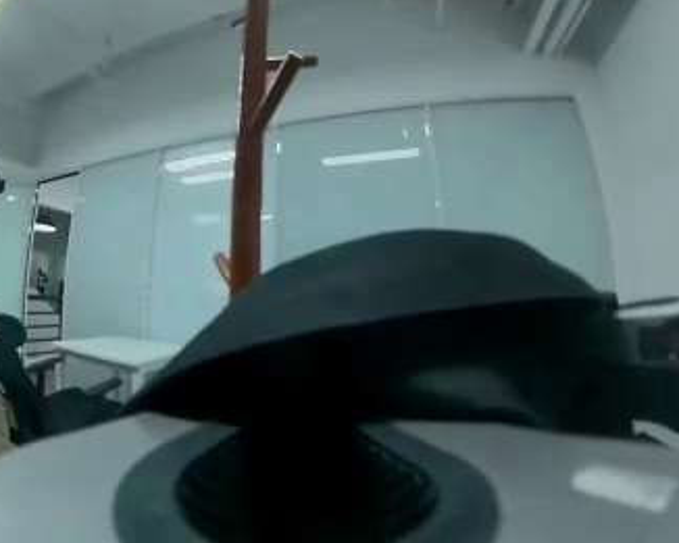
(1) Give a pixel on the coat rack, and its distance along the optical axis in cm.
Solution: (253, 107), 30 cm
